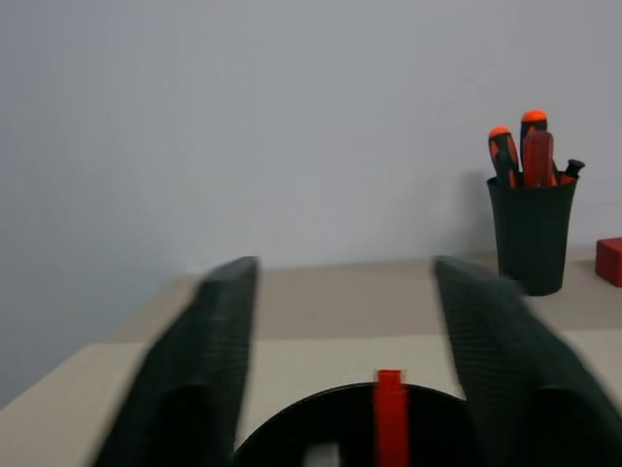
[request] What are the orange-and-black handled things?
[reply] Hand tools, likely screwdrivers
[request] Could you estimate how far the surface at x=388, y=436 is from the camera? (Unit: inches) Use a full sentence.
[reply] As far as I can tell, the surface at x=388, y=436 is 5.4 in from the camera.
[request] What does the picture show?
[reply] Two dark, blurry gripper fingers reach over a round black object with a red upright piece, on a pale table where a dark cup of tools stands near a plain wall.
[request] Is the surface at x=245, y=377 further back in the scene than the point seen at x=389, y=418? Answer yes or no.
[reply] no
